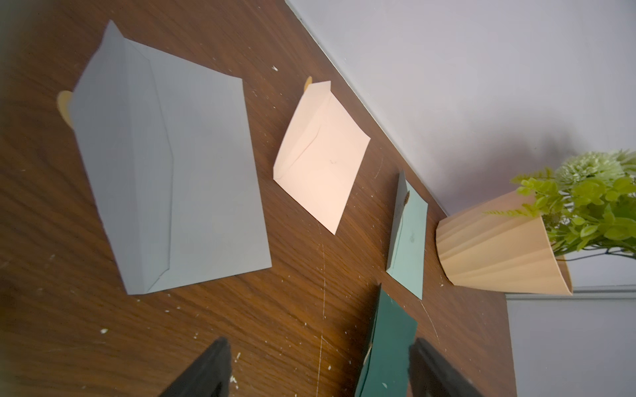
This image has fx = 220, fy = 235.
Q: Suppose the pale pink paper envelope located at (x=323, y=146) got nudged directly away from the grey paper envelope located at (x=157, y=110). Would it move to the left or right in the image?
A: right
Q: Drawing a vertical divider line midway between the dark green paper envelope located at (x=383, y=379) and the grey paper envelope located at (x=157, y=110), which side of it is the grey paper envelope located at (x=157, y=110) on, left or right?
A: left
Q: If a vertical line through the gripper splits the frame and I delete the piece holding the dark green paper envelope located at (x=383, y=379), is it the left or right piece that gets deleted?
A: right
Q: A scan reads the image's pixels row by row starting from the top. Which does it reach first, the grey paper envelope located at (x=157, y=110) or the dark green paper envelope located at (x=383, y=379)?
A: the grey paper envelope
